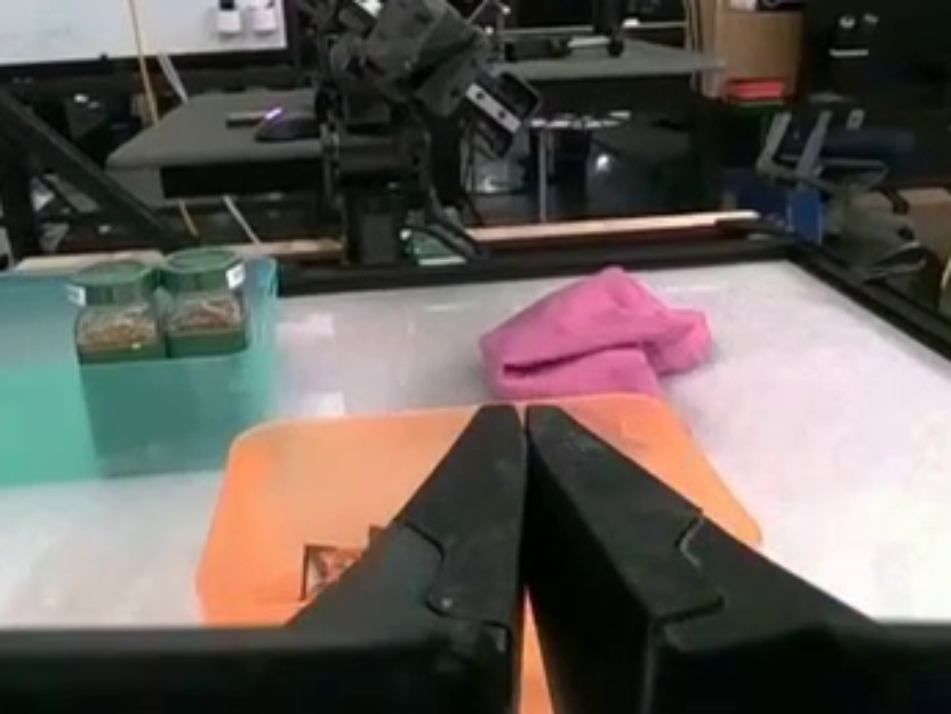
(1) What's the minimum gripper opening that fits around the green-lidded jar at x=202, y=271?
1: 1.8 centimeters
2: 3.8 centimeters
Solution: 2
